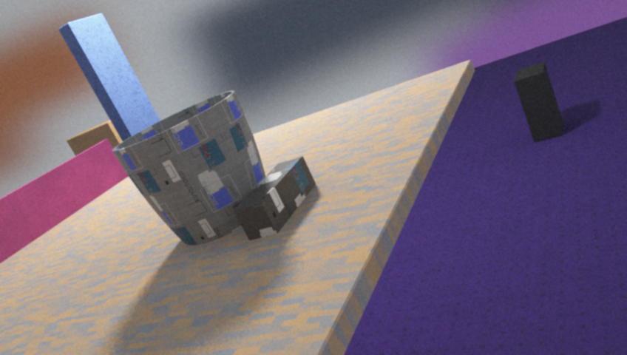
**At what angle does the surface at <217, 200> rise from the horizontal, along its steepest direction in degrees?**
Approximately 80 degrees

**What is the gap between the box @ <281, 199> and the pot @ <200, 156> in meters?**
Approximately 0.017 m

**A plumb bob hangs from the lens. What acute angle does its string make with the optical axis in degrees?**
Approximately 73 degrees

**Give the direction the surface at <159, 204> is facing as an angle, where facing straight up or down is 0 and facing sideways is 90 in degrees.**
Approximately 82 degrees

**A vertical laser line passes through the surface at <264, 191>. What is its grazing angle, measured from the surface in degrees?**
Approximately 90 degrees

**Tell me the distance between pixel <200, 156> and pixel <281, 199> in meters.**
Approximately 0.133 m

